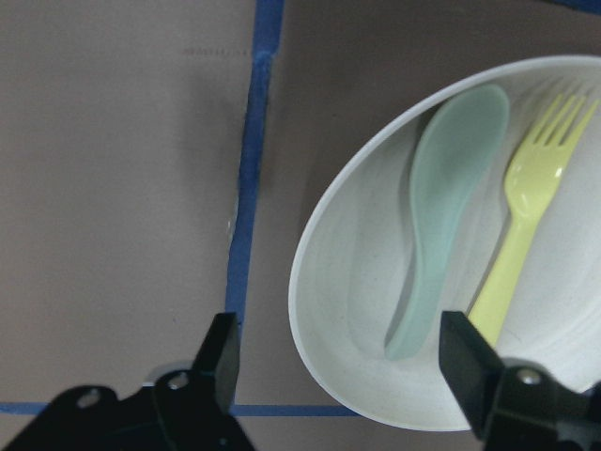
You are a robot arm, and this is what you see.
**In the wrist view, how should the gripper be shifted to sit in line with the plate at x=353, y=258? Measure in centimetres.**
right by 1.0 centimeters, then up by 0.9 centimeters

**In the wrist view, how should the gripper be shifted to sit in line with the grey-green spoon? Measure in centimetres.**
right by 5.4 centimeters, then up by 6.6 centimeters

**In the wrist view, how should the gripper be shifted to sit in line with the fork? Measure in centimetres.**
right by 8.8 centimeters, then up by 5.8 centimeters

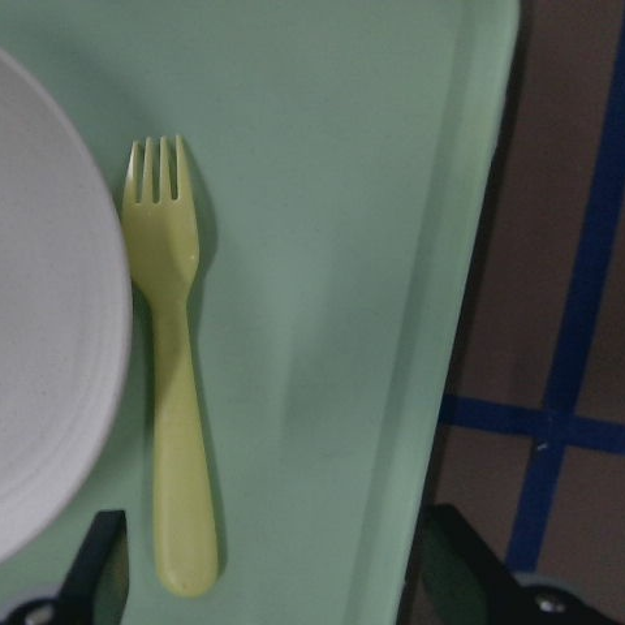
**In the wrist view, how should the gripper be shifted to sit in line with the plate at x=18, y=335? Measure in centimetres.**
left by 8.8 centimeters, then up by 4.4 centimeters

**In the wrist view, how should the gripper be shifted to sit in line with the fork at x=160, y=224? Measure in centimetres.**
left by 3.5 centimeters, then up by 8.3 centimeters

